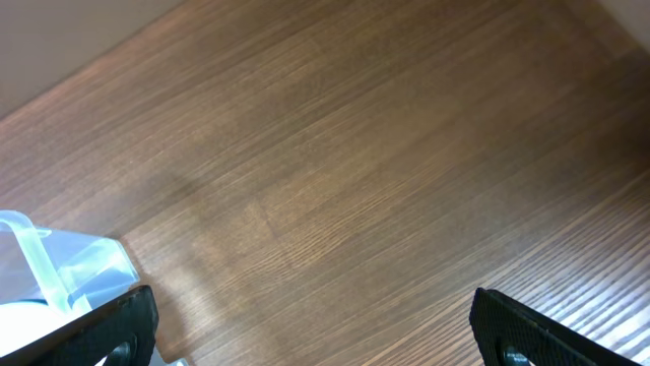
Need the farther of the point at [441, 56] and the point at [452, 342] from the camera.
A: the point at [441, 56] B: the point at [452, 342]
A

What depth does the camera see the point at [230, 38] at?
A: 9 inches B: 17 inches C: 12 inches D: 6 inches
B

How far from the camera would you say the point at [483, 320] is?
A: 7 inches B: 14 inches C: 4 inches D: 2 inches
C

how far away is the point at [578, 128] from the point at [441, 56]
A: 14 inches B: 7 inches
B

